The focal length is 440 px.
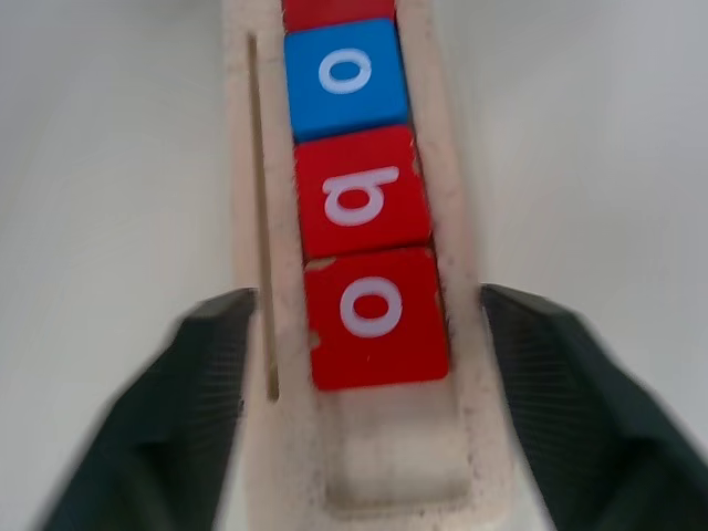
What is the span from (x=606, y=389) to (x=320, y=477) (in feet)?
0.209

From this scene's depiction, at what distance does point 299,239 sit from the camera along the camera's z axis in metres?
0.113

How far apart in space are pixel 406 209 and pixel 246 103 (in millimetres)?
58

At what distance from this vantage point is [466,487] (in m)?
0.099

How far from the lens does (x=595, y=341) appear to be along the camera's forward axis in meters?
0.072

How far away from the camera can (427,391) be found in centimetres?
10.4

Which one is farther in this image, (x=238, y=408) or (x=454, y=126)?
(x=454, y=126)

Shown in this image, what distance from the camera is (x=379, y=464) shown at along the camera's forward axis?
0.104 metres

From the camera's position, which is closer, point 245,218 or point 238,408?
point 238,408

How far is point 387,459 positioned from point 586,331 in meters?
0.056

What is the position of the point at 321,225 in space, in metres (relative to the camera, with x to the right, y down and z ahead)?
(-0.006, -0.010, 0.107)

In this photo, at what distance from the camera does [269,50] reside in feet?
0.413

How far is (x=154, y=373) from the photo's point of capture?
0.068 m

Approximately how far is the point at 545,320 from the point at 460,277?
0.035m

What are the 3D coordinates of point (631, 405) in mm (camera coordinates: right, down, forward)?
(41, 20, 63)

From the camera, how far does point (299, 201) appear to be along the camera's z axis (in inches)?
4.33

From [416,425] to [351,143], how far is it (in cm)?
7.2

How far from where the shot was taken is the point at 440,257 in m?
0.110

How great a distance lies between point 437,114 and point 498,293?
5.7 centimetres

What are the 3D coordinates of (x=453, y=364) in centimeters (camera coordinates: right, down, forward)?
(2.5, 2.3, 10.3)
